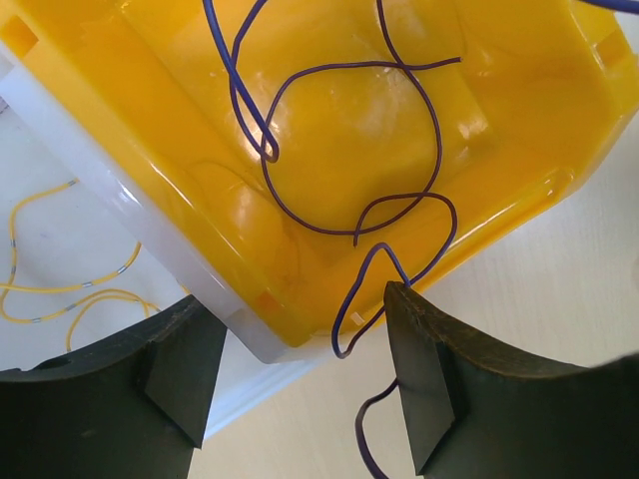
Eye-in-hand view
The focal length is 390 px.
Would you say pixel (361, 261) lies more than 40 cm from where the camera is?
no
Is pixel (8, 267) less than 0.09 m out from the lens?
no
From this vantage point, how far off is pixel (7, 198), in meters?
approx. 0.173 m
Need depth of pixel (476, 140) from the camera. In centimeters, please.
approx. 17.3 cm
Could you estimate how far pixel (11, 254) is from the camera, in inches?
approx. 7.2 in
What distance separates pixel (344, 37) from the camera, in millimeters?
approx. 158 mm
